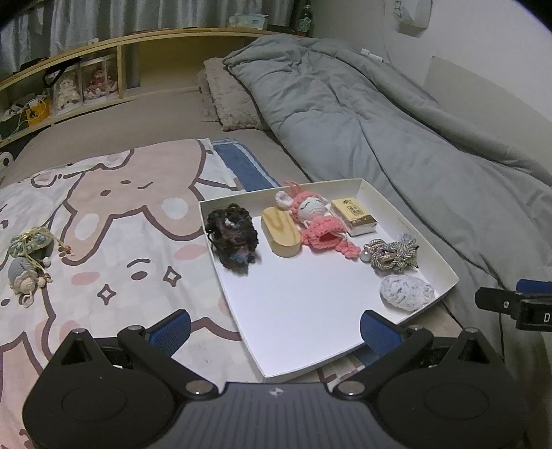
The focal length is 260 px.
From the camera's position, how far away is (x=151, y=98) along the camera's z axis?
83.3 centimetres

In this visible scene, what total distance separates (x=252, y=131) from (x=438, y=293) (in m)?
0.685

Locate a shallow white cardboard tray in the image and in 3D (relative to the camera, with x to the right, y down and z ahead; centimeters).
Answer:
(299, 311), at (2.9, 7.3, 31.5)

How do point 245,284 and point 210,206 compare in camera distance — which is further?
point 210,206

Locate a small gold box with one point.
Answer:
(354,216)

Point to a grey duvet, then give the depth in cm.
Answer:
(397, 114), 58.7 cm

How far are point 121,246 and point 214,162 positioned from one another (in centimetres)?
27.0

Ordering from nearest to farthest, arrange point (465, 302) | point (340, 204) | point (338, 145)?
point (465, 302), point (340, 204), point (338, 145)

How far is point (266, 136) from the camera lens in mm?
733

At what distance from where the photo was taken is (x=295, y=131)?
1.934ft

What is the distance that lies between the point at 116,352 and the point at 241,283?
25.6cm

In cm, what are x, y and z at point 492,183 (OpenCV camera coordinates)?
(45.9, -14.5, 38.6)

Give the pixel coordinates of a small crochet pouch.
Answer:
(31, 242)

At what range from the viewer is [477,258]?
303 millimetres

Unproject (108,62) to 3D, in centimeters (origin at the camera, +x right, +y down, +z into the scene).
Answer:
(-69.9, -79.2, 67.3)

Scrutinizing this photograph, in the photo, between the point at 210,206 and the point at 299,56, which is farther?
the point at 299,56

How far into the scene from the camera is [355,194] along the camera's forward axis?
1.611 ft

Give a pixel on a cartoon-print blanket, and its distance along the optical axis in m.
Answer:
(114, 214), 0.389 m

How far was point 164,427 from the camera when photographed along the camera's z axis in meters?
0.043

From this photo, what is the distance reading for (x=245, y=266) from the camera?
1.163 feet

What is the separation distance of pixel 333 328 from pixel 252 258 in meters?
0.148

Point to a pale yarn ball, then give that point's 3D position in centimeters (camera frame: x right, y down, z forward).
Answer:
(407, 292), at (17.3, 5.2, 30.5)

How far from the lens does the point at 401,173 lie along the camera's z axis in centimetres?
42.7
